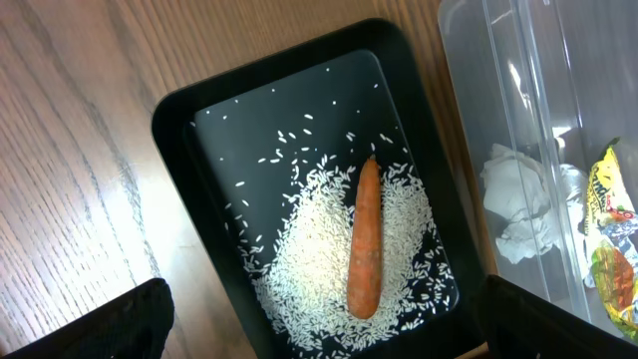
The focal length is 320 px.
Operator: Range to the surface at (114,159), in cm?
Robot: 24.8 cm.
Operator: Quick check: how far is the surface at (310,240) from the surface at (377,243), in cm?
Robot: 5.5 cm.
Operator: Does the gap between the lens and the surface at (377,243) exceed 60 cm? Yes or no?
Robot: No.
Operator: Does the gap between the lens and the surface at (310,240) exceed 35 cm? Yes or no?
Robot: No.
Operator: I want to know how far the surface at (114,159) is from the surface at (458,259). (in cm)
Robot: 29.6 cm.
Operator: What's the straight distance from the surface at (405,17) over to the surface at (320,145), in cm?
Robot: 12.7 cm.
Operator: For this image, determine the depth of the surface at (288,147). (in cm)
Robot: 26.2 cm.
